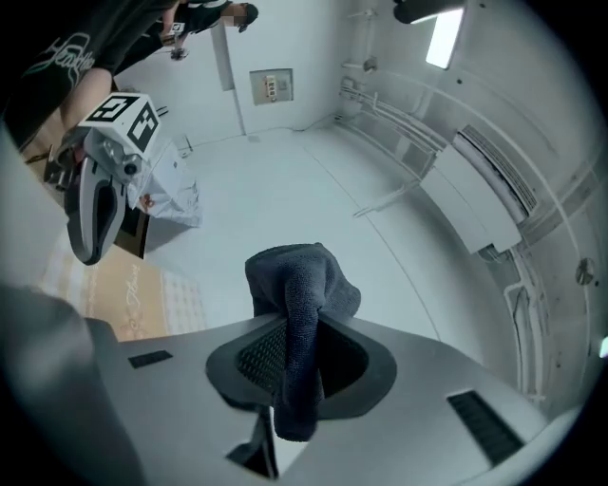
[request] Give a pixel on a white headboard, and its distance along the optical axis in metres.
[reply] I can't find the white headboard in this picture.
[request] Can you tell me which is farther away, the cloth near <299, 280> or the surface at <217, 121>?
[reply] The surface at <217, 121>.
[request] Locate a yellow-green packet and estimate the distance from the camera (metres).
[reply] There isn't a yellow-green packet in this view.
